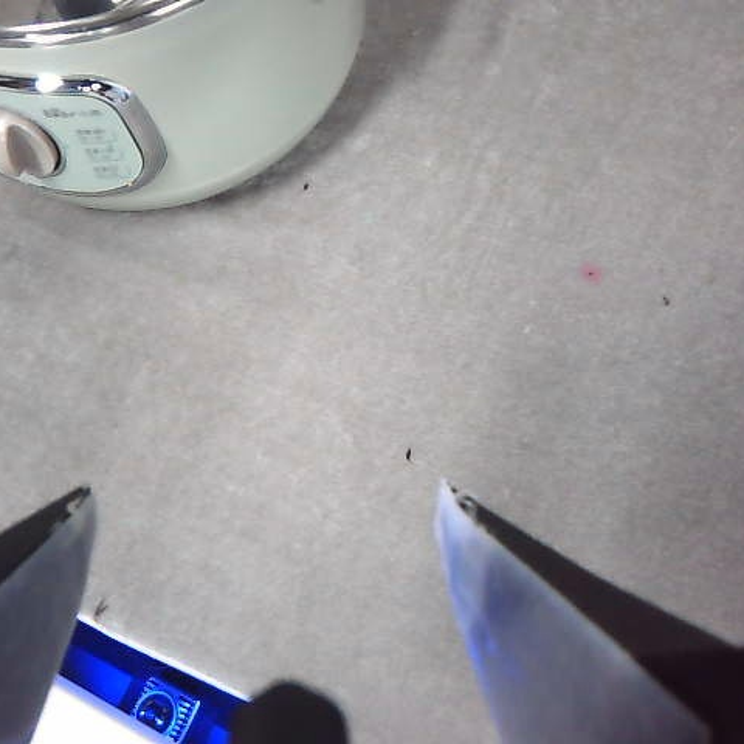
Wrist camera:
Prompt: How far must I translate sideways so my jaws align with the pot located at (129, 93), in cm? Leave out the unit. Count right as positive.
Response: -6.4

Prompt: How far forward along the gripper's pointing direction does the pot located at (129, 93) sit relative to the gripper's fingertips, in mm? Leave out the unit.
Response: 210

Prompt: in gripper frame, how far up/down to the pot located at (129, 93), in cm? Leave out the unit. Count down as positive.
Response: -7.4

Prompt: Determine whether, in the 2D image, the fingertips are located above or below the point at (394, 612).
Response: above

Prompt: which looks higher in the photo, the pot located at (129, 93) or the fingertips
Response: the pot located at (129, 93)

